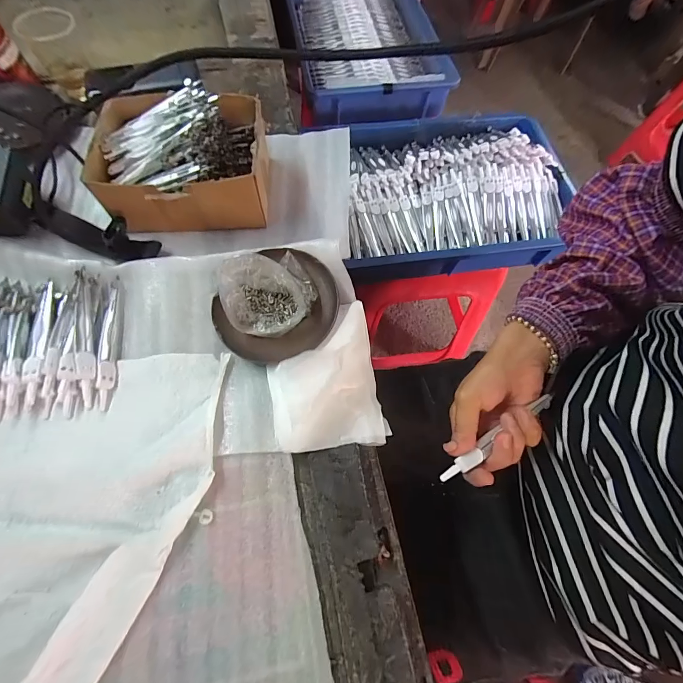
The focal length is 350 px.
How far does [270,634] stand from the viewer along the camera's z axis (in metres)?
0.24

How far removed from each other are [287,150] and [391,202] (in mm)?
178

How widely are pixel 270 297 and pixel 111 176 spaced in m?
0.20

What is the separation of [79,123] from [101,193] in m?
0.18

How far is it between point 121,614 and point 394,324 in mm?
882

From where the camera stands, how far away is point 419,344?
1.01 meters

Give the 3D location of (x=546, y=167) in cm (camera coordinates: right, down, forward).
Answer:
(33.2, -28.2, 56.6)

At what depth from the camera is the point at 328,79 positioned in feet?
2.18

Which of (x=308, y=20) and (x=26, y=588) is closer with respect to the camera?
(x=26, y=588)

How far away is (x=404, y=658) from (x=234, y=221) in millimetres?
397

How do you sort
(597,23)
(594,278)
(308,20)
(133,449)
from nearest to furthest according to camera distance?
(133,449) < (594,278) < (308,20) < (597,23)

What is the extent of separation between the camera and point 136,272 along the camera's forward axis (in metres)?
0.34

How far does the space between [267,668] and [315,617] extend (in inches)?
1.67

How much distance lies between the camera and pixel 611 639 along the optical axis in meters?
0.29

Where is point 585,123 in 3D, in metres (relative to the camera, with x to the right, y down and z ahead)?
(0.905, -0.809, 1.301)

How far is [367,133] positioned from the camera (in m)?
0.59

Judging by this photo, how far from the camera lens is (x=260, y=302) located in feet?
1.11

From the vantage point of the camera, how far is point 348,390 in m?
0.32

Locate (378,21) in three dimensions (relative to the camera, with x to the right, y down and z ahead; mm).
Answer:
(80, -693, 758)

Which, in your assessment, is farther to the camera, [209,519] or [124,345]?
[124,345]

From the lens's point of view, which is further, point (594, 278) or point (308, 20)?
point (308, 20)

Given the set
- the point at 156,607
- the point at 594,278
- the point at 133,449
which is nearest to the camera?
the point at 156,607

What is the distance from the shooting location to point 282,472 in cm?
28.9
